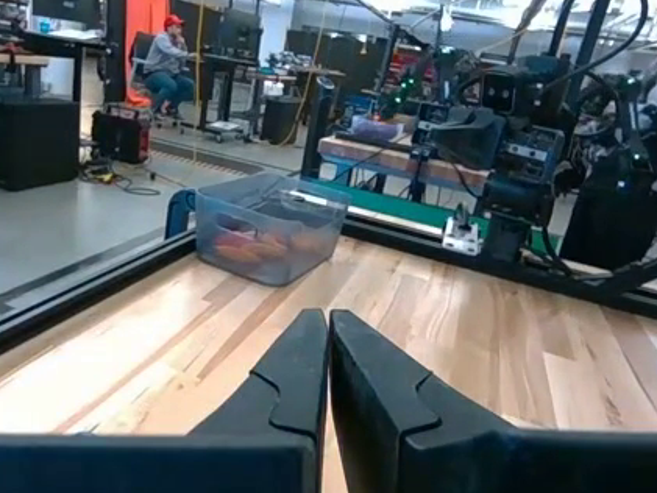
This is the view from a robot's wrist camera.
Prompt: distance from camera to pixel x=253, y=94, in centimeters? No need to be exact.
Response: It's roughly 495 centimeters from the lens.

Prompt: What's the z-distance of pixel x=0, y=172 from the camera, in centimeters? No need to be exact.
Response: 327 centimeters from the camera.

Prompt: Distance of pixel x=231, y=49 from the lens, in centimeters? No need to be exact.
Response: Close to 484 centimeters.

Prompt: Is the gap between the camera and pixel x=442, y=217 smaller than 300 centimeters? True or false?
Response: True.

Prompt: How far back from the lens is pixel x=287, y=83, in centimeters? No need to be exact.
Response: It's roughly 493 centimeters from the lens.

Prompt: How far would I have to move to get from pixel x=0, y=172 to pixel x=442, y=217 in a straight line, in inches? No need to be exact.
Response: Straight line: 122 inches.

